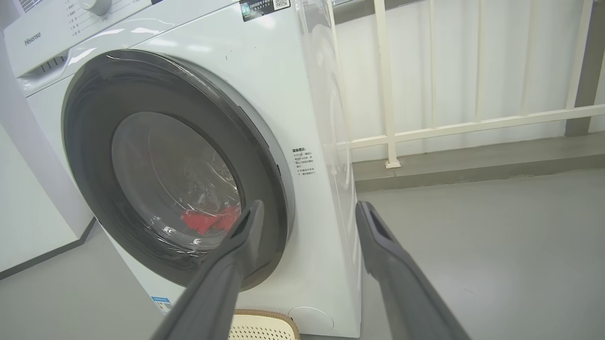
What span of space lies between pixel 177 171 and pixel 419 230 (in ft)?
2.809

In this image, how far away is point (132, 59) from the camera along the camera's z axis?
314 mm

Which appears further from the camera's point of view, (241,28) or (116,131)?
(116,131)

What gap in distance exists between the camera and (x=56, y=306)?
0.978 metres

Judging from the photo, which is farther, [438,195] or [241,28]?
[438,195]

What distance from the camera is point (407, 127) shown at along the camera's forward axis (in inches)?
49.84

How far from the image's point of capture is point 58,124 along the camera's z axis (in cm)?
46.5

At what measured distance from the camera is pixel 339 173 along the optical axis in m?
0.482

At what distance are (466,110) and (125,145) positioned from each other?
142.7 centimetres

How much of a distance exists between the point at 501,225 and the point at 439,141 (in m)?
0.637

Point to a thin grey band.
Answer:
(290, 196)

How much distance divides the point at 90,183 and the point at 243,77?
424mm

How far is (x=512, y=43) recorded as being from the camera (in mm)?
989

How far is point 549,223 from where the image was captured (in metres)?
0.759

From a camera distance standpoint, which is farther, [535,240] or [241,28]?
[535,240]

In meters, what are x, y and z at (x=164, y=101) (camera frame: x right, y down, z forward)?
(-0.211, -0.135, 0.352)

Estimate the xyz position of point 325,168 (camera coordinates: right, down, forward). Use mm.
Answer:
(39, -33, 377)

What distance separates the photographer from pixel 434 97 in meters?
1.149
